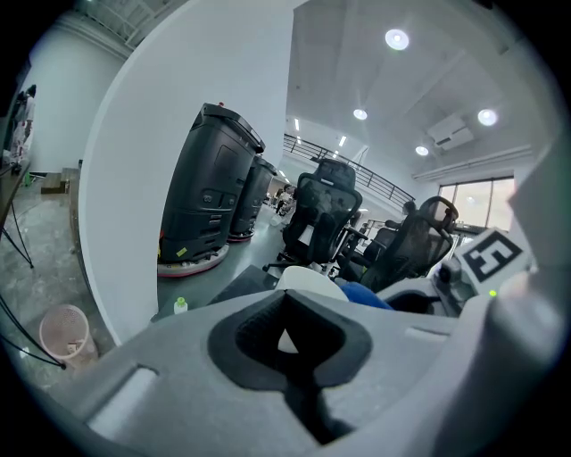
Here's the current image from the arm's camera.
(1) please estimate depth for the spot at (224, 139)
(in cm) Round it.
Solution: 60 cm.
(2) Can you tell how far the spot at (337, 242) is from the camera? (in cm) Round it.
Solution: 109 cm.
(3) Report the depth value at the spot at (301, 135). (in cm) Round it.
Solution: 526 cm.
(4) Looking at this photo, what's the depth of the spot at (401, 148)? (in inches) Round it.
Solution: 154 in.
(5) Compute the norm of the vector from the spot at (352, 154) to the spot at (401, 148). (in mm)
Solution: 2076 mm.
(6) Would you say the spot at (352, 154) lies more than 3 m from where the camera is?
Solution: Yes.
